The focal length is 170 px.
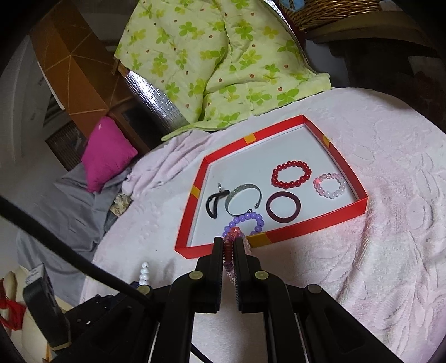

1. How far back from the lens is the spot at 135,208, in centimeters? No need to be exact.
~58cm.
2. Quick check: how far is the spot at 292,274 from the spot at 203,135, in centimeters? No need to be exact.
~62cm.
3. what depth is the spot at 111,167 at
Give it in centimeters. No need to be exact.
~76cm.
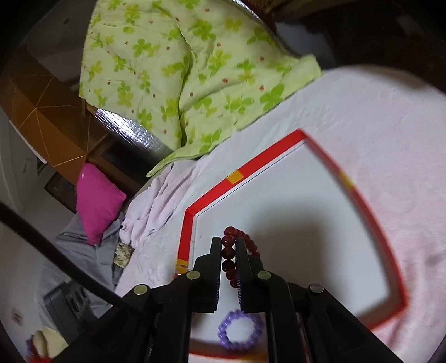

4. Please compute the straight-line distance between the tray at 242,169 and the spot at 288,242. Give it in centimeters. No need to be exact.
~15cm.
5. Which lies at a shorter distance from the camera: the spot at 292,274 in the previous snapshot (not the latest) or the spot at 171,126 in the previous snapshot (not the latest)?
The spot at 292,274 in the previous snapshot (not the latest).
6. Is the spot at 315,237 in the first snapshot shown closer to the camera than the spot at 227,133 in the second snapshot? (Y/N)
Y.
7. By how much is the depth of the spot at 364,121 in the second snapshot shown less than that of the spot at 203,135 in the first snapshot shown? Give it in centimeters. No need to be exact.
48cm.
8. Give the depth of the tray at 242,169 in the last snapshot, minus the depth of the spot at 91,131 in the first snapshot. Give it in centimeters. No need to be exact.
-55cm.
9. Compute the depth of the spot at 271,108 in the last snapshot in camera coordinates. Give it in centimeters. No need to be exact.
~42cm.
